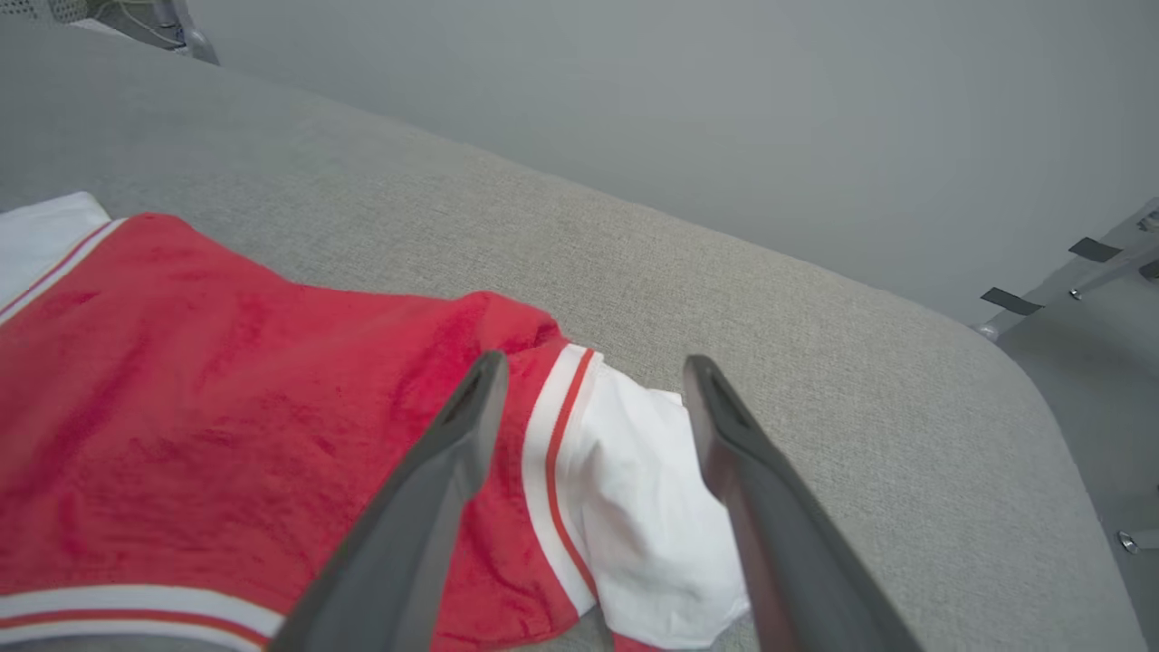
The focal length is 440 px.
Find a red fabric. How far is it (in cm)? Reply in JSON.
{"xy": [223, 395], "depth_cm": 15.9}
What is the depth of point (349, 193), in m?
0.287
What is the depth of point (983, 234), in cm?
47.8
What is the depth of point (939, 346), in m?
0.328
